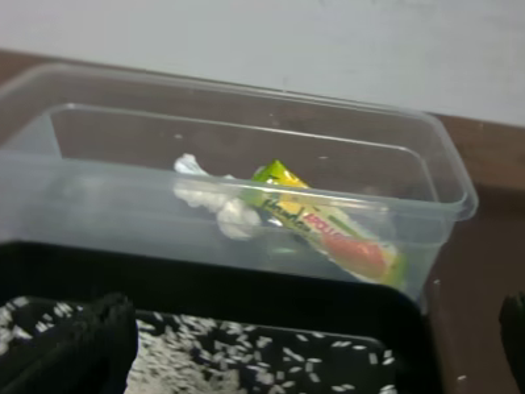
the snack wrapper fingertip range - 159 mm
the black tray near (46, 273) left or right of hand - left
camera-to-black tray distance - 268 mm
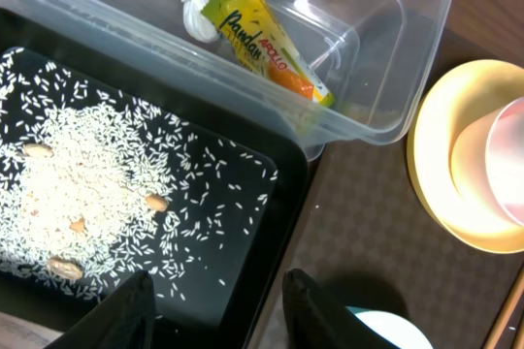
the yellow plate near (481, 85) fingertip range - 366 mm
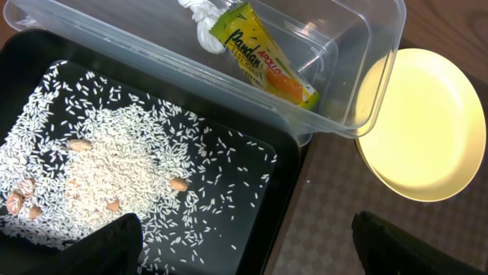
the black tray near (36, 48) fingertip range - 250 mm
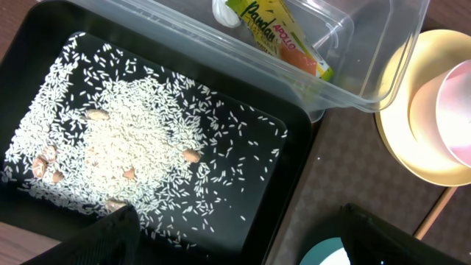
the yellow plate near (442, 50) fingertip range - 348 mm
